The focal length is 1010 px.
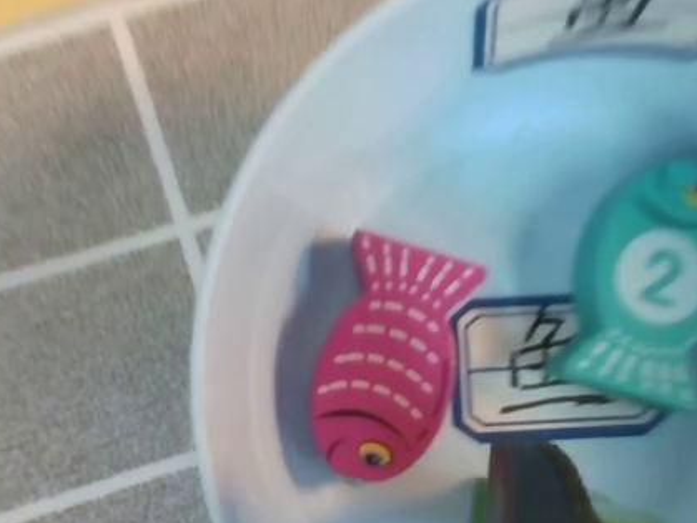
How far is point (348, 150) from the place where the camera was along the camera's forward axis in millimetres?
159

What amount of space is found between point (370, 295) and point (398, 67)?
0.04 metres

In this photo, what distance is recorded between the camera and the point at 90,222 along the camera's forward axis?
6.91 inches

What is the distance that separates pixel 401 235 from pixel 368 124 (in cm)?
2.6

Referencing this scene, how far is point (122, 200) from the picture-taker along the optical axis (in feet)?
0.58

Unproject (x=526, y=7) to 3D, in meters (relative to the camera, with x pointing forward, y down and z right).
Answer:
(0.147, -0.036, 0.025)

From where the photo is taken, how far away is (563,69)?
0.17 m

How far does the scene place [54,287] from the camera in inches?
6.86

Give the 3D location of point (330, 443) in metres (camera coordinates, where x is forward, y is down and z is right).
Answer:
(0.160, 0.029, -0.003)

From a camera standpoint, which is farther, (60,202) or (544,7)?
(60,202)

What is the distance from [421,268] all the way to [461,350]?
0.02m

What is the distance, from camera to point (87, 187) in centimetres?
17.6

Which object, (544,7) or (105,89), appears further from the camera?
(105,89)

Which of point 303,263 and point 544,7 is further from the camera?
point 303,263

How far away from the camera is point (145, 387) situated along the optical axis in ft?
0.57

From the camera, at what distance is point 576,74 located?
0.17 metres

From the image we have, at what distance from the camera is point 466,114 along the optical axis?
0.17 metres

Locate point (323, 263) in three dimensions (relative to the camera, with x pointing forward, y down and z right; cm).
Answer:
(17.3, 0.0, -0.4)

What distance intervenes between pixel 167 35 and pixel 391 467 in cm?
8.4

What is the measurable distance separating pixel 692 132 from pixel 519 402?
0.05 meters
